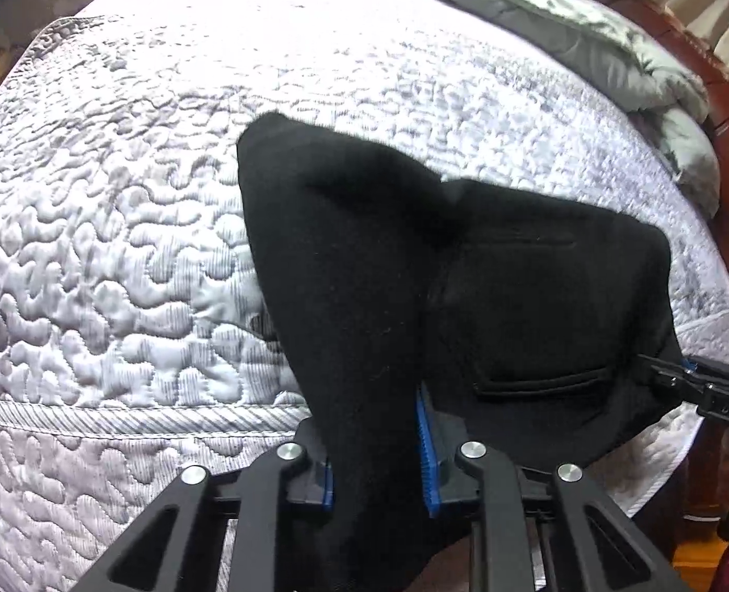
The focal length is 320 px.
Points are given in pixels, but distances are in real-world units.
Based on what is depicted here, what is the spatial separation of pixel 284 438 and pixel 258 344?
50 mm

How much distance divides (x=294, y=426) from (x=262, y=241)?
0.292ft

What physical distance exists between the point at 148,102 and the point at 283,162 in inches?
7.37

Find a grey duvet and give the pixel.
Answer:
(616, 50)

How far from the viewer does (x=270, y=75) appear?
9.42 inches

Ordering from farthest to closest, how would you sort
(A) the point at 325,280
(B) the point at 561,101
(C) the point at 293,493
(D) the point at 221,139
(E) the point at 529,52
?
(E) the point at 529,52 → (B) the point at 561,101 → (D) the point at 221,139 → (A) the point at 325,280 → (C) the point at 293,493

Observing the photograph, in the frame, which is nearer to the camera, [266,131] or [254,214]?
[254,214]

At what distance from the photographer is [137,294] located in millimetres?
143

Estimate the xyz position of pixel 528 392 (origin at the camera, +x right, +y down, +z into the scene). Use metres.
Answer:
(0.084, 0.049, 0.145)

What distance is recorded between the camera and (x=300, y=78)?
0.813 feet

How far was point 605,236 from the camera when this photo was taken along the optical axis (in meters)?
0.178

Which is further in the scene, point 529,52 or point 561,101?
point 529,52

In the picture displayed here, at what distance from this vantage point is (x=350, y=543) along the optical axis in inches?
3.37

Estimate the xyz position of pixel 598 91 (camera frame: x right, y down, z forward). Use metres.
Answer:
(0.609, -0.557, 0.550)

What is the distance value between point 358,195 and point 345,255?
1.25 inches

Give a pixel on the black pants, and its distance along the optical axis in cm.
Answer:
[485,286], 16.4 cm

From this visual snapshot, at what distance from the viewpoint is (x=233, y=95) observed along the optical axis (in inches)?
8.49

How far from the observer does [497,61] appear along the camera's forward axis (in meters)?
0.422

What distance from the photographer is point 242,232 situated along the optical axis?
17.3cm

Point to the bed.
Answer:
(119,245)
